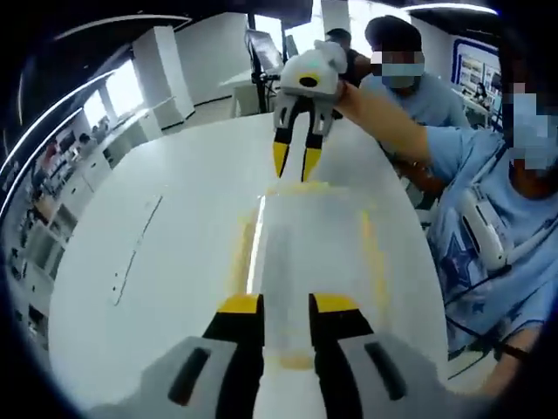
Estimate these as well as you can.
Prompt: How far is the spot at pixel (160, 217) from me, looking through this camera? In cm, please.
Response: 35.3 cm

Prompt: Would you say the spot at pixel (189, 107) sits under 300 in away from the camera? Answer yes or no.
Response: yes

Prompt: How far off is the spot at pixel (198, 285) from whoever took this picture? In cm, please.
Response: 24.6 cm

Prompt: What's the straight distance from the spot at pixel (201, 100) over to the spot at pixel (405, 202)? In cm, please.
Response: 502.7 cm

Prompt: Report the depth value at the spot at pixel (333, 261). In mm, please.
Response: 251 mm

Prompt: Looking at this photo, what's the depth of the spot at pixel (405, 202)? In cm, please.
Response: 30.2 cm

